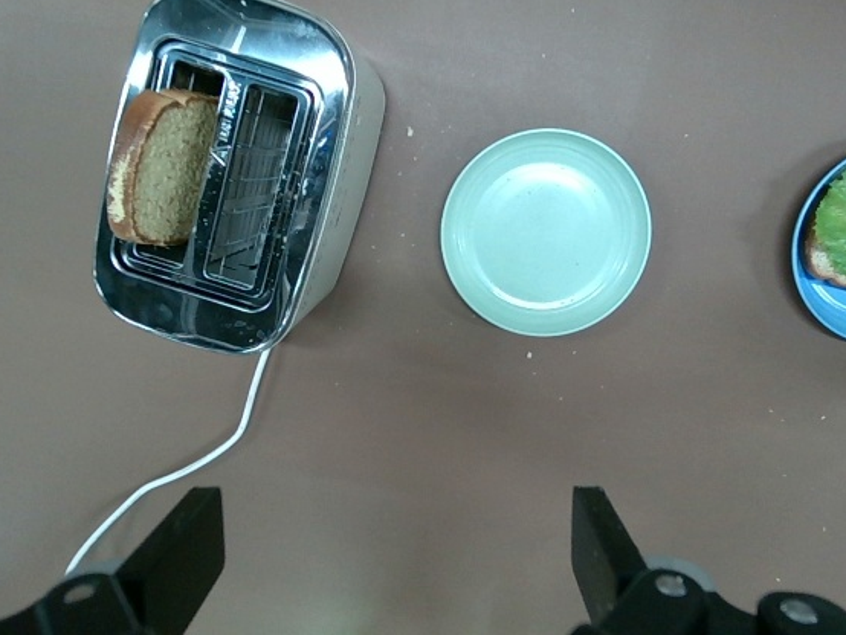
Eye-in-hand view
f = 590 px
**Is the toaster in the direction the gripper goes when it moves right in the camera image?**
No.

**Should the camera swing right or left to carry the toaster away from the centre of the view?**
Right.

